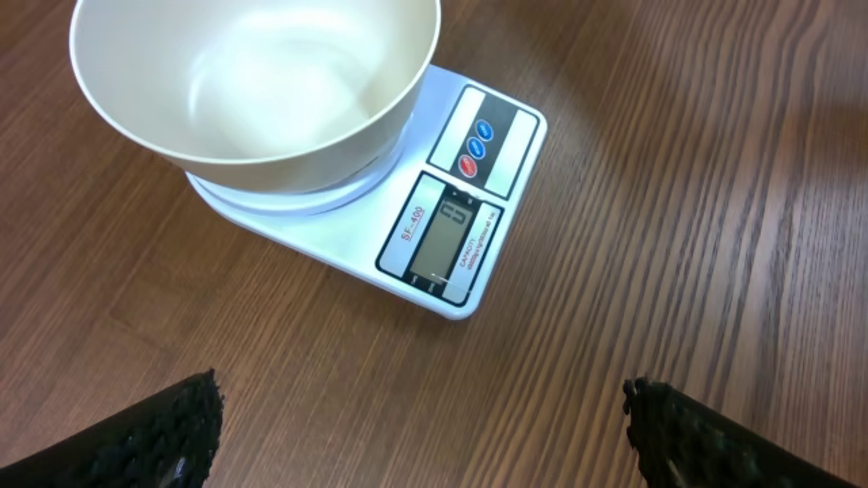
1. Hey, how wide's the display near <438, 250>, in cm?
2.0 cm
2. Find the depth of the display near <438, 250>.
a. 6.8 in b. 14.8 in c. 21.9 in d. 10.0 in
d. 10.0 in
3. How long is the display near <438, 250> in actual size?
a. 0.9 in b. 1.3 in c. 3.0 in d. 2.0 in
d. 2.0 in
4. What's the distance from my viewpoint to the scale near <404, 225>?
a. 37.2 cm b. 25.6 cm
b. 25.6 cm
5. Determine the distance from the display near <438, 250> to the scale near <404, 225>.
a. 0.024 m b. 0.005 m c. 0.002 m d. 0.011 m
a. 0.024 m
